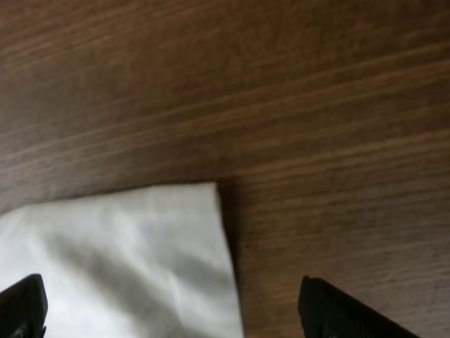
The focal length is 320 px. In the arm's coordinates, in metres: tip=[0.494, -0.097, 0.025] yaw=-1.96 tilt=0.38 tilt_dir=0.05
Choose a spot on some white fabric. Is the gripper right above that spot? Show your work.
White fabric: at (125, 249)
Going straight down, the gripper lands at: (193, 256)
Gap right in the image ≈ -0.029 m
Gap up in the image ≈ 0.000 m
Image right, in the arm's axes = (cos(yaw), sin(yaw)) = (cos(-1.96), sin(-1.96)) = (-0.379, -0.925)
Image up, in the arm's axes = (-sin(yaw), cos(yaw)) = (0.925, -0.379)
Move = gap right * image right + gap up * image up = -0.029 * (-0.379, -0.925) + 0.000 * (0.925, -0.379) = (0.011, 0.027) m
New position = tip + move = (0.494, -0.097) + (0.011, 0.027) = (0.505, -0.070) m
Distance to move = sqrt(0.011^2 + 0.027^2) = 0.029 m
Lined up (within 0.02 m)? 0.029 >= 0.02, so no
